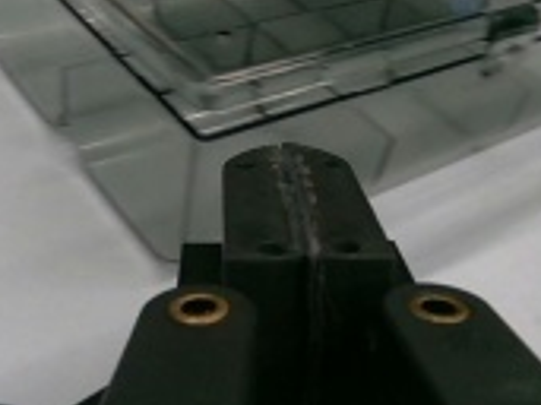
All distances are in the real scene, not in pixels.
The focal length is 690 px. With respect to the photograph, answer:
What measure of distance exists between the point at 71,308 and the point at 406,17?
0.349 feet

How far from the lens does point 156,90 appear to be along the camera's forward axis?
0.14 meters

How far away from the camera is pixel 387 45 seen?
159 mm

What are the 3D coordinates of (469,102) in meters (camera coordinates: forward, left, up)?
(0.199, -0.056, 0.028)

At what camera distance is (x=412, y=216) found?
7.69 inches

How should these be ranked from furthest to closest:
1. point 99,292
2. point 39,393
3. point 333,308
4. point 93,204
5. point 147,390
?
point 93,204
point 99,292
point 39,393
point 333,308
point 147,390

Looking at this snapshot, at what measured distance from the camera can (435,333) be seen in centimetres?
7.3

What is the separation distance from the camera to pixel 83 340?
0.14 m

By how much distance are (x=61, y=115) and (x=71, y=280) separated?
5.4 cm

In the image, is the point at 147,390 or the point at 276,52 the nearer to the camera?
the point at 147,390

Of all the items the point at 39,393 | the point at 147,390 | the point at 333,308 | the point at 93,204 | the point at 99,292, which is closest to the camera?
the point at 147,390

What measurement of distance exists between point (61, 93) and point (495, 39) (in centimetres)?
11.4

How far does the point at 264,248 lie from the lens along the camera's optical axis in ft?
0.28

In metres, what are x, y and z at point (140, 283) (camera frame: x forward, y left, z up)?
(0.160, 0.031, -0.019)

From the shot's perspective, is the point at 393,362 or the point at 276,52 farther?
the point at 276,52

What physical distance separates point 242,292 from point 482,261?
122mm

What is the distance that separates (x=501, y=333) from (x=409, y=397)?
0.040 ft

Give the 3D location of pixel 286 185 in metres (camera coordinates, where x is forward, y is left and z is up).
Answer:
(0.103, -0.002, 0.002)

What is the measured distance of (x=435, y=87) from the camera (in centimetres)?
18.0

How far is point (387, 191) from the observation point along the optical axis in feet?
0.66

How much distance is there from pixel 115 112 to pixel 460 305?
0.348 ft

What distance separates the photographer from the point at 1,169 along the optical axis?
0.18 metres

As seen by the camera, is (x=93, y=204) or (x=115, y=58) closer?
(x=115, y=58)
